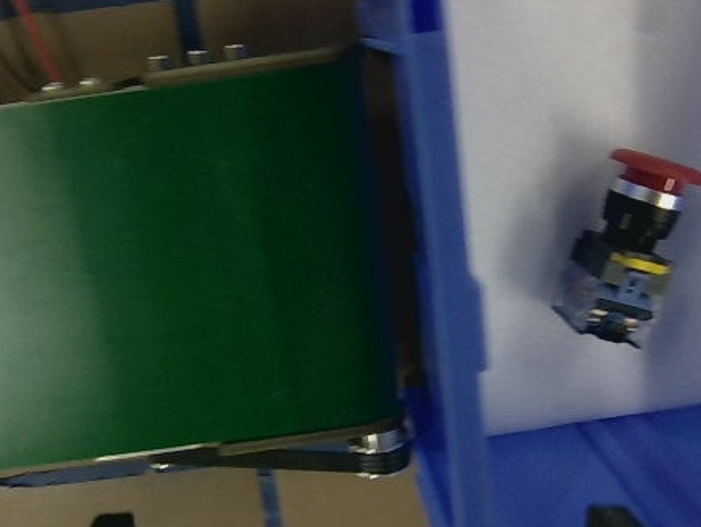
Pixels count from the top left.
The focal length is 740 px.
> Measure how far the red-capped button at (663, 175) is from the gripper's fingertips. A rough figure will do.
0.21 metres
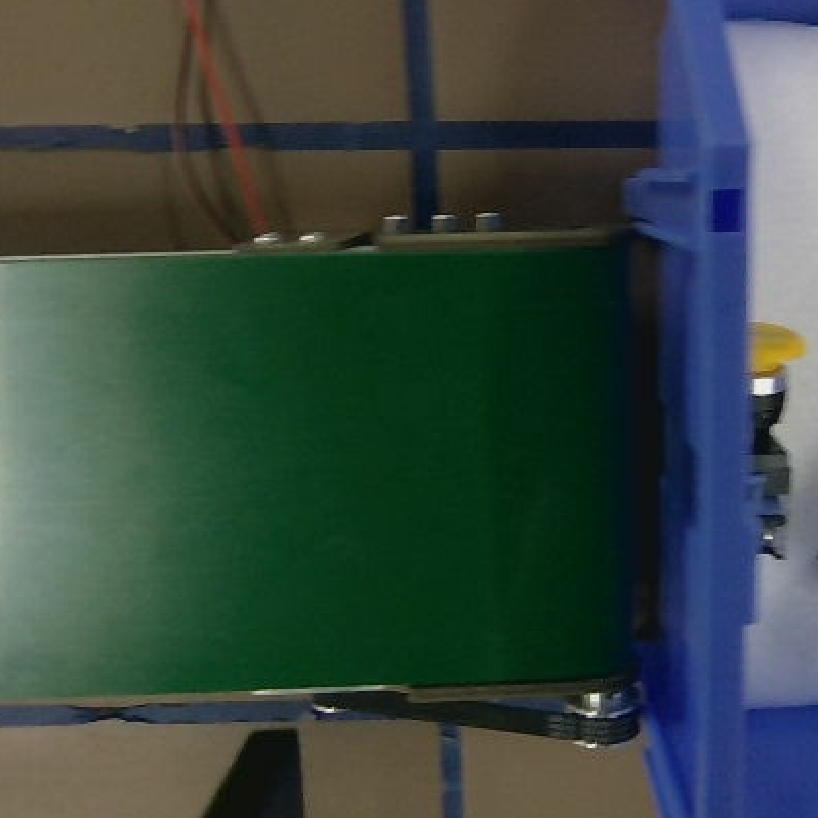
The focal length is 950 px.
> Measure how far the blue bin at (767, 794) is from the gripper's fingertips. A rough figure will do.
0.21 metres
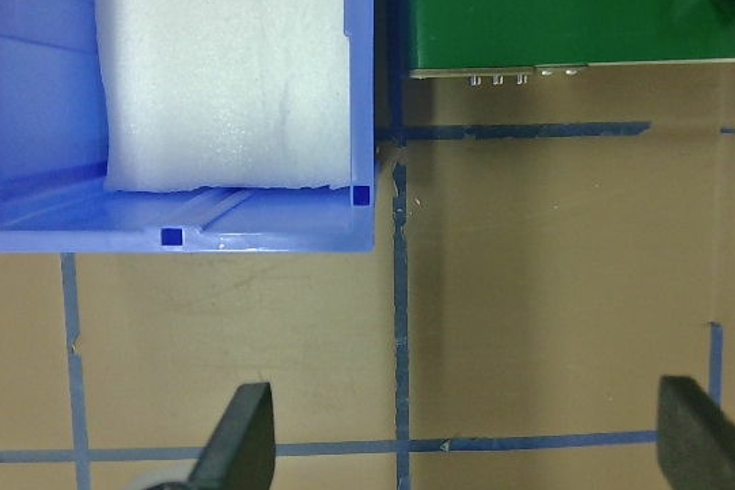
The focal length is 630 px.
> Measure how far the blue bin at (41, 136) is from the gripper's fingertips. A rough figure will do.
0.30 metres
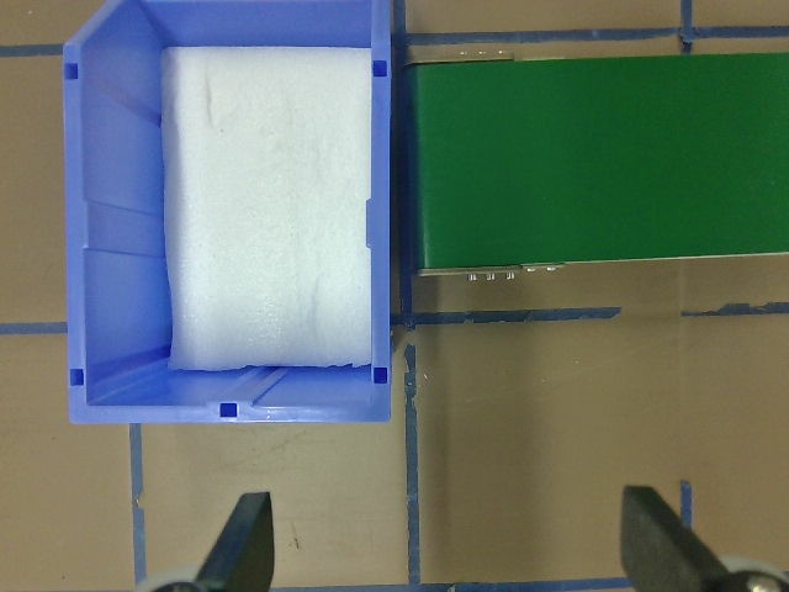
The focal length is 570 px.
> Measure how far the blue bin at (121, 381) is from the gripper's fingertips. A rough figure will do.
0.31 metres
